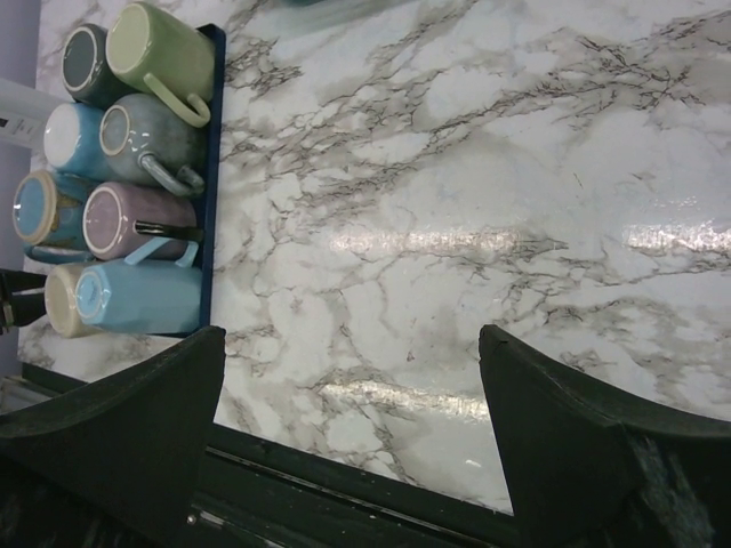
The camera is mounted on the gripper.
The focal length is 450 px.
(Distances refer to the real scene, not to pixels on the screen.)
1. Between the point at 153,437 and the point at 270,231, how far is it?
Approx. 38.1 cm.
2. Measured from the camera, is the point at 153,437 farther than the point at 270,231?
No.
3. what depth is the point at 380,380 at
Approx. 39.9 cm.
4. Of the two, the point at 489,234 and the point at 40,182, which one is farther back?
The point at 40,182.
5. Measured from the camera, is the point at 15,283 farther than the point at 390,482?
Yes.
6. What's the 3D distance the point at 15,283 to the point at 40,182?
Approx. 11.5 cm.
